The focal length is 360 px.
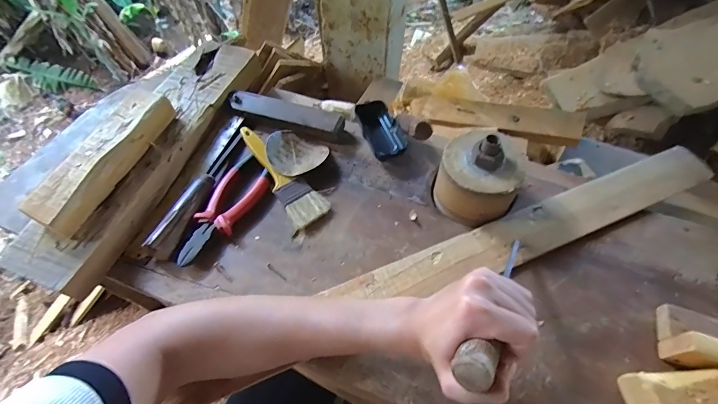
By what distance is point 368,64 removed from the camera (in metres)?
0.780

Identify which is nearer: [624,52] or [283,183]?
[283,183]

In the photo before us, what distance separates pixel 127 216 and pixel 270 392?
335 millimetres

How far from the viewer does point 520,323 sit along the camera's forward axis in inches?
10.42

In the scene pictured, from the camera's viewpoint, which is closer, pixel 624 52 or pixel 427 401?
pixel 427 401

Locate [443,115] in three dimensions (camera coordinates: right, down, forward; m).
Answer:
(0.157, -0.160, 0.673)

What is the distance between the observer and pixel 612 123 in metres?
1.415

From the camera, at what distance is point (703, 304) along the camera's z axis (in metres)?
0.409

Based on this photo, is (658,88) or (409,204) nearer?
(409,204)

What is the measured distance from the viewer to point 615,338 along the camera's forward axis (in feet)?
1.287

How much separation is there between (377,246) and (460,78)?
396 millimetres

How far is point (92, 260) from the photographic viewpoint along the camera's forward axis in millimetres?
418

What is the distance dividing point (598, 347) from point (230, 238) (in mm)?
440

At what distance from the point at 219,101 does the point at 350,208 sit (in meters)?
0.275

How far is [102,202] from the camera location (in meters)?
0.453

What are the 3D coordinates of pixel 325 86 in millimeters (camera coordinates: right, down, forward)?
(-82, -286, 894)

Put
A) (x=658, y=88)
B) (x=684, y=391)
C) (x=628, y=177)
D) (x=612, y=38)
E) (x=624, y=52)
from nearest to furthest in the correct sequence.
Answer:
1. (x=684, y=391)
2. (x=628, y=177)
3. (x=658, y=88)
4. (x=624, y=52)
5. (x=612, y=38)

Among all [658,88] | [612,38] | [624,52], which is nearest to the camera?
[658,88]

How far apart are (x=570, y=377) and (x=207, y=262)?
42.4 centimetres

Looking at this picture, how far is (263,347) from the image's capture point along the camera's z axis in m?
0.332

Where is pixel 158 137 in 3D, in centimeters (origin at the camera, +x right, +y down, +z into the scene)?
(-28.4, -9.1, 51.3)

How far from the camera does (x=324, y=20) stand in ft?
2.429

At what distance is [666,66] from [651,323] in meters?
1.384
